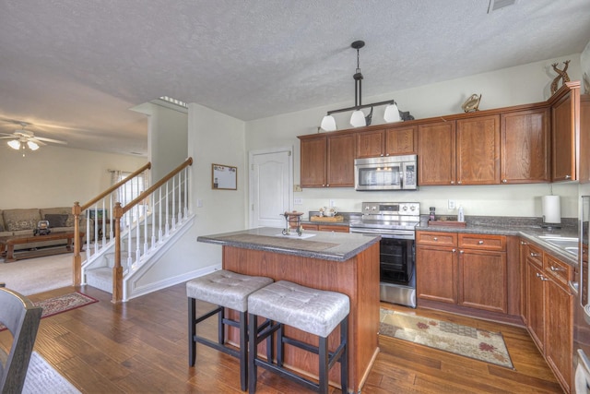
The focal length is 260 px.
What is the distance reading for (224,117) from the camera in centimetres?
474

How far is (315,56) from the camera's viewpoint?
277 centimetres

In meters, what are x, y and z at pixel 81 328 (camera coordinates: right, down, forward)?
(-2.05, 1.26, 2.54)

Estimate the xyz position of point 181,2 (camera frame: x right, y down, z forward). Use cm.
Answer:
(-86, -146, 199)

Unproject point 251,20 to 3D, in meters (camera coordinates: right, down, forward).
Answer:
(-0.37, -1.47, 2.21)

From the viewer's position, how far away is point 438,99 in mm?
3422

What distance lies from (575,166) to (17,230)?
940 centimetres

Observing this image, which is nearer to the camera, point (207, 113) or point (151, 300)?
point (151, 300)

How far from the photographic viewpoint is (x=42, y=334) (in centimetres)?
244

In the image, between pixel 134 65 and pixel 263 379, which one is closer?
pixel 263 379

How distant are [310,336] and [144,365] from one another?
4.23 ft

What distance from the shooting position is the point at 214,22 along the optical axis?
2.23 metres

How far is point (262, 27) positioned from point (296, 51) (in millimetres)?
472

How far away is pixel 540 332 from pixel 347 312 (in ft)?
5.64

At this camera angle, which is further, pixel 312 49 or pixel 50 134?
pixel 50 134

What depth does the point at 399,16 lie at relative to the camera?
2.15 meters

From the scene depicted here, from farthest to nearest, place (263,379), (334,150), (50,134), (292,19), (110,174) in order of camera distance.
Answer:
1. (110,174)
2. (50,134)
3. (334,150)
4. (292,19)
5. (263,379)

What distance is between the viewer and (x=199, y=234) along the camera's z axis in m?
4.23

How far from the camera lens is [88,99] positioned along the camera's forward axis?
394 cm

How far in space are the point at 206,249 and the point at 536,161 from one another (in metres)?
4.46

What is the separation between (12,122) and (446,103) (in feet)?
24.6

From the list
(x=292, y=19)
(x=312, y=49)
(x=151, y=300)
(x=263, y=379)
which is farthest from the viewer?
(x=151, y=300)

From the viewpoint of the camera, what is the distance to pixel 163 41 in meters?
2.49
